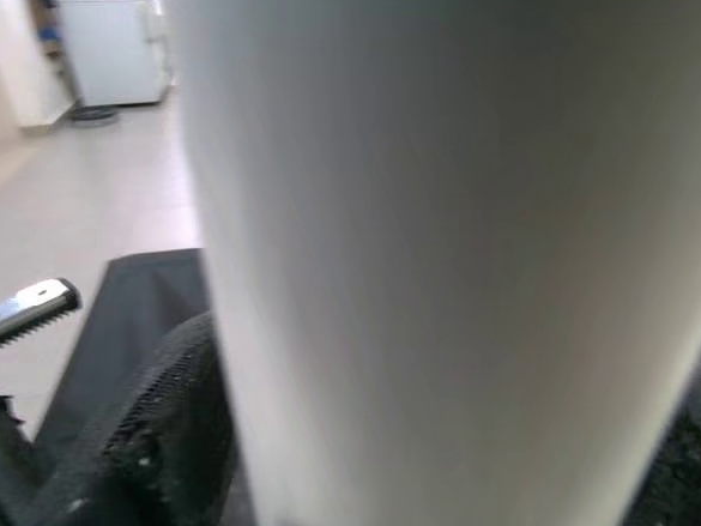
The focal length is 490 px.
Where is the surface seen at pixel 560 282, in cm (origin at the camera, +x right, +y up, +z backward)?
(2.2, -0.2, -4.9)

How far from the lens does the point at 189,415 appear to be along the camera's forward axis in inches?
2.55

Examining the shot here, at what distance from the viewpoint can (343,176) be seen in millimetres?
47

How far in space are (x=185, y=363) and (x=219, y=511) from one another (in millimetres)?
22

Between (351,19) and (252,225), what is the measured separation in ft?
0.077

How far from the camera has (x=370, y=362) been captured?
5.4 cm

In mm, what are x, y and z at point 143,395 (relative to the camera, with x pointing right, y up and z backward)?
(-26, -17, -62)

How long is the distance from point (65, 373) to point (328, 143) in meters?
0.347

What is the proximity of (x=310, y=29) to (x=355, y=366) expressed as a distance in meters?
0.035

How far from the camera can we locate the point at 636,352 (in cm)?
5.4

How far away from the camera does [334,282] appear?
0.052 metres

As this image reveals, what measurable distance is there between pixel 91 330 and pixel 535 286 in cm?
37.5

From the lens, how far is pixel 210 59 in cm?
4.8

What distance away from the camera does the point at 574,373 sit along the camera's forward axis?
53 millimetres

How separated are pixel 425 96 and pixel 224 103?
0.020 meters

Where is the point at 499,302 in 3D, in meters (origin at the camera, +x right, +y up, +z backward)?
(0.016, -0.004, -0.050)

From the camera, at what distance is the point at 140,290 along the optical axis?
39.4 cm

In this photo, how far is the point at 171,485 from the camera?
63 mm
